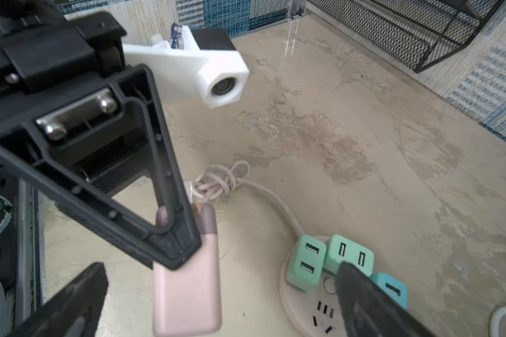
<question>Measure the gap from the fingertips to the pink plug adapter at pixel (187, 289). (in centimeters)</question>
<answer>around 1.4 centimeters</answer>
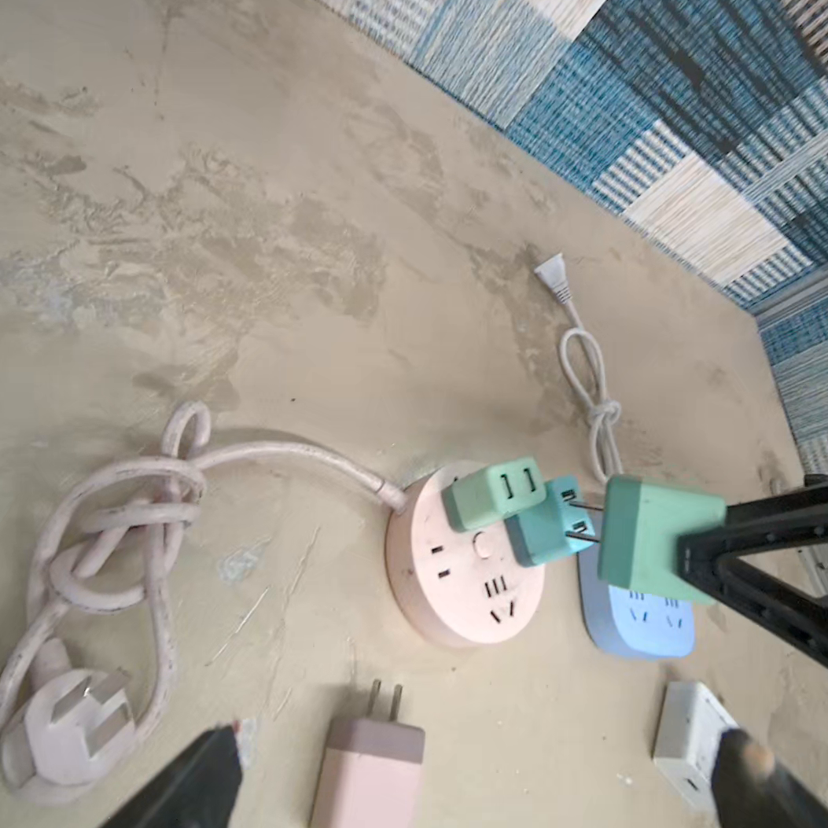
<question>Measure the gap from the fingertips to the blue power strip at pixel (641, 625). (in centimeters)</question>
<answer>around 31.9 centimeters</answer>
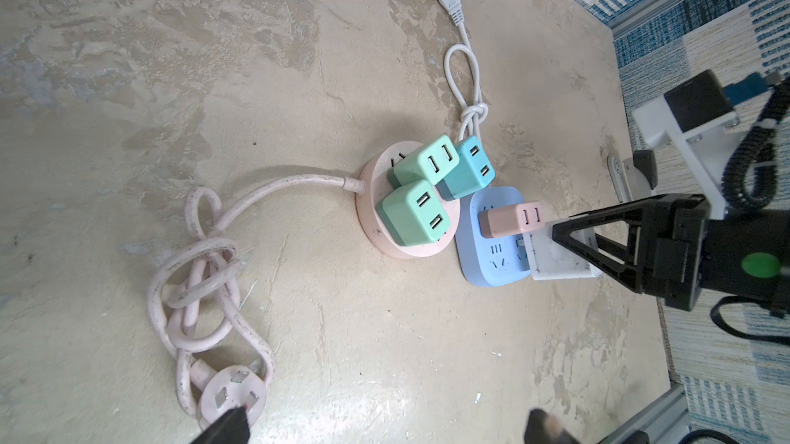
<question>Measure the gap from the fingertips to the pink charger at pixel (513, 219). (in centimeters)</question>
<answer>around 22.8 centimeters</answer>
